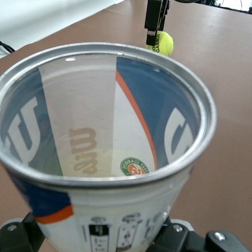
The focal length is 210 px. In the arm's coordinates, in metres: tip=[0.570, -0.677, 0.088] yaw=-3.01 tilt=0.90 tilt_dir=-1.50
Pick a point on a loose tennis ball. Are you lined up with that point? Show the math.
Loose tennis ball: at (162, 42)
Spot straight below the gripper: (99, 250)
Error right in the picture ≈ 0.130 m
Error up in the picture ≈ 0.422 m
Picture right, in the arm's axes = (cos(yaw), sin(yaw)) = (cos(-3.01), sin(-3.01)) = (-0.991, -0.131)
Picture up, in the arm's axes = (-sin(yaw), cos(yaw)) = (0.131, -0.991)
Move = error right × picture right + error up × picture up = 0.130 × (-0.991, -0.131) + 0.422 × (0.131, -0.991) = (-0.074, -0.435) m
New position = tip + move = (0.570, -0.677) + (-0.074, -0.435) = (0.496, -1.112) m
Length of the move = √((-0.074)² + (-0.435)²) = 0.441 m
Lined up (within 0.02 m)? 0.441 ≥ 0.02, so no
